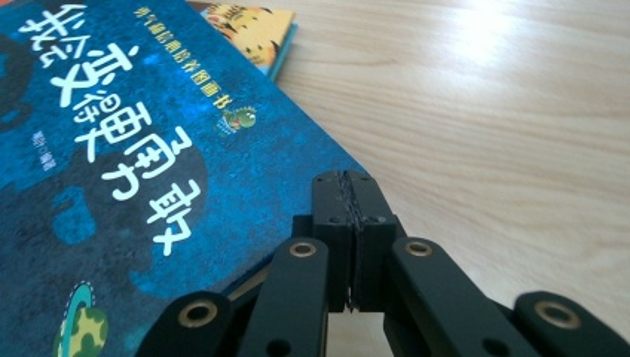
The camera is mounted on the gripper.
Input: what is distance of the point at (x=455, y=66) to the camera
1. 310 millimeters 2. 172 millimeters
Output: 2
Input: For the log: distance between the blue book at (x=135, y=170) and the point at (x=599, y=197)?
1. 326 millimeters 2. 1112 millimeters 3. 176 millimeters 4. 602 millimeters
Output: 3
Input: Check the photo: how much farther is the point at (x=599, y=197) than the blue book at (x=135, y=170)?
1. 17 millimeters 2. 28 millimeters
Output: 2
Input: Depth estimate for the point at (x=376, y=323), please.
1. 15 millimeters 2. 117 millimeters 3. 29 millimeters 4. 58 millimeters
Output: 2
